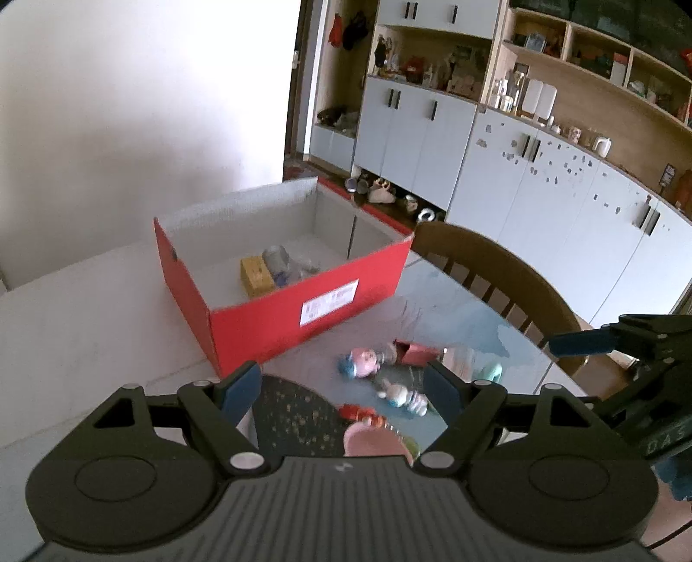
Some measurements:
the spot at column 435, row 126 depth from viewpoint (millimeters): 1975
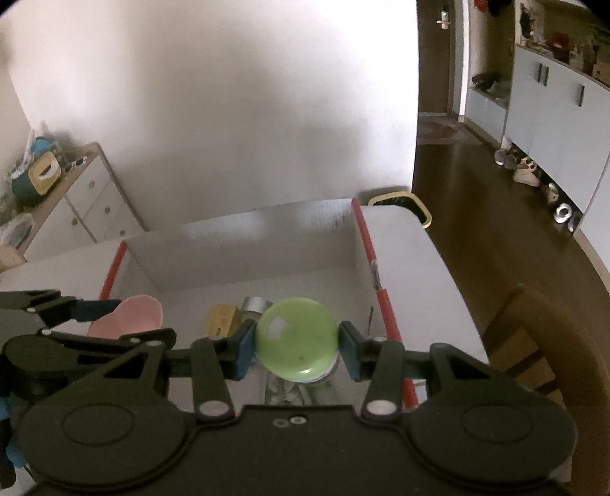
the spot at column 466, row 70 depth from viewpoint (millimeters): 1847
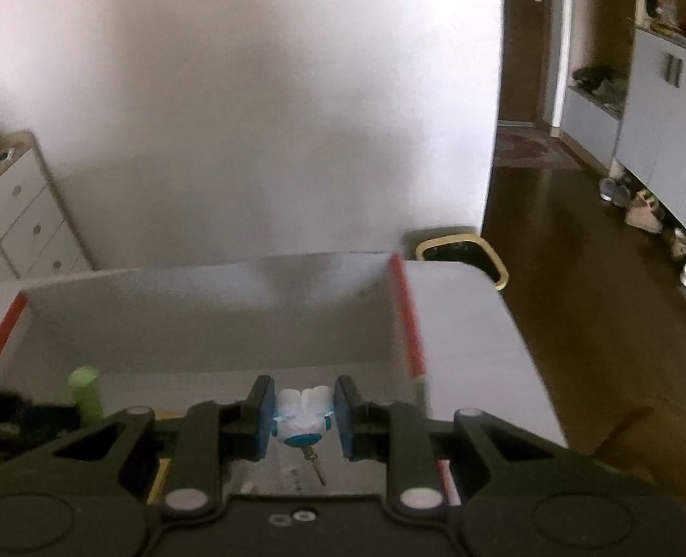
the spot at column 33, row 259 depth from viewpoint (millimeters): 868
